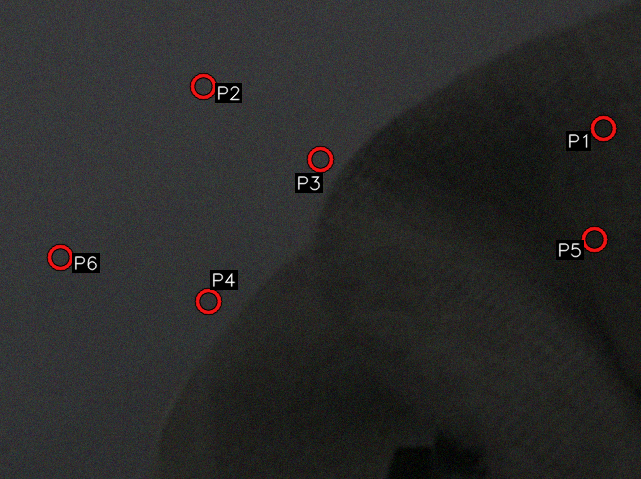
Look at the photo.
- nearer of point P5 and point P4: point P5
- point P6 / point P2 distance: 79 mm
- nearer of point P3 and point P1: point P1
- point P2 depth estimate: 358 mm
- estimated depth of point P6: 321 mm
